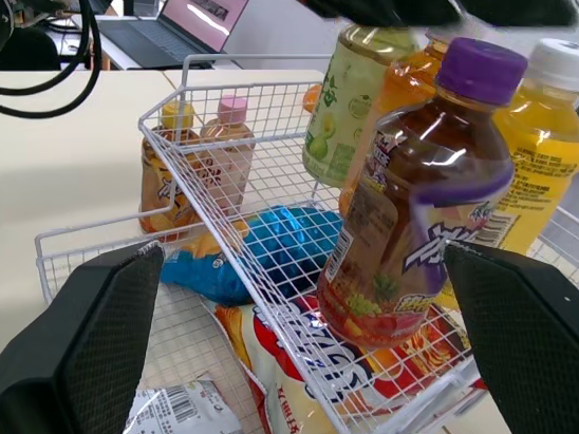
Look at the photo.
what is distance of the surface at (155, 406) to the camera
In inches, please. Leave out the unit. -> 10.3
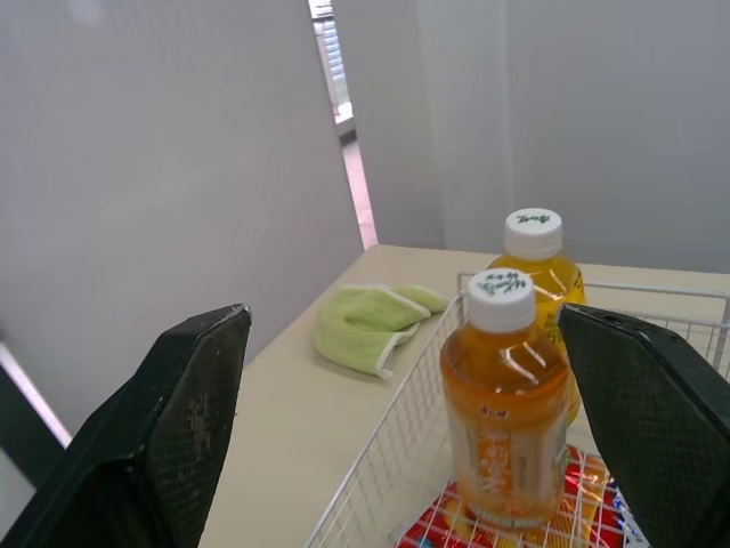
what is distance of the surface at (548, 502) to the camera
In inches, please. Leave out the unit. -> 9.9
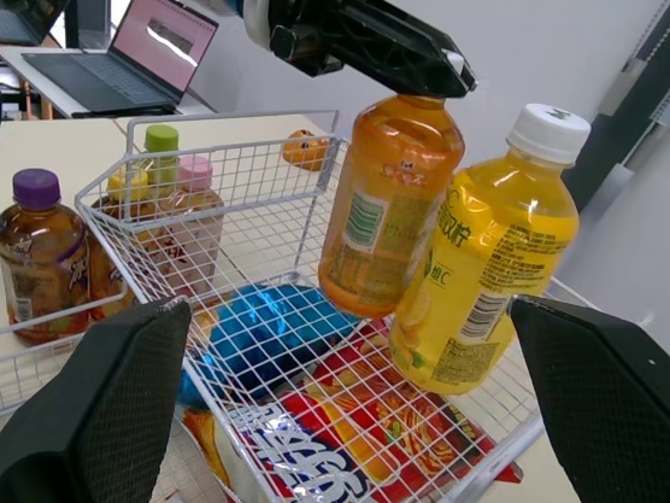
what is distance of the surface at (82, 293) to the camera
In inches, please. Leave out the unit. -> 14.6
